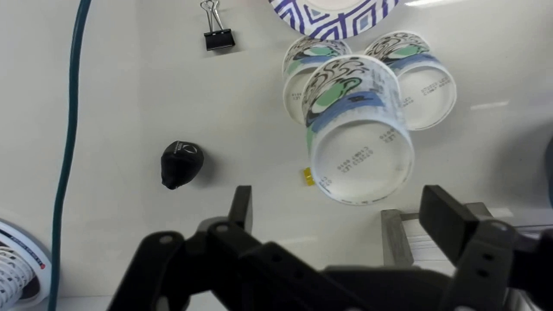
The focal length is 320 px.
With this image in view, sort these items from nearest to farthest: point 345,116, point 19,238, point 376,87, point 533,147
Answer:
1. point 345,116
2. point 376,87
3. point 533,147
4. point 19,238

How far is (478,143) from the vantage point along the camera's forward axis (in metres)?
0.41

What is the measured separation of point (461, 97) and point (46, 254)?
2.445ft

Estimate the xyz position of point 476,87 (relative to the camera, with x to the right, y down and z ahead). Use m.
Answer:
(0.236, -0.084, 0.377)

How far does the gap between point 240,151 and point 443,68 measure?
278 mm

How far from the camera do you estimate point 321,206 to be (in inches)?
19.10

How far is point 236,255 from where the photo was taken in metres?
0.10

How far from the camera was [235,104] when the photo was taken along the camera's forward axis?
42.3 cm

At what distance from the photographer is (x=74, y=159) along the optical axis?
0.51 m

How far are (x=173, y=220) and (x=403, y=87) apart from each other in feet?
1.38

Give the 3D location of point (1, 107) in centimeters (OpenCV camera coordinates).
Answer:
(-41.4, -7.5, 47.4)

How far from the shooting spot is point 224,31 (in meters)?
0.37

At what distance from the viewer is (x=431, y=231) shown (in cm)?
14.9

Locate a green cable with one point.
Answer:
[71, 121]

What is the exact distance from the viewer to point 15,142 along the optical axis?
50.1cm

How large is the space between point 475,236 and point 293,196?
380 mm

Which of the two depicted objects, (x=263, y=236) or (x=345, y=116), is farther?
(x=263, y=236)

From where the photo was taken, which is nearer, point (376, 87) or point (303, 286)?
point (303, 286)
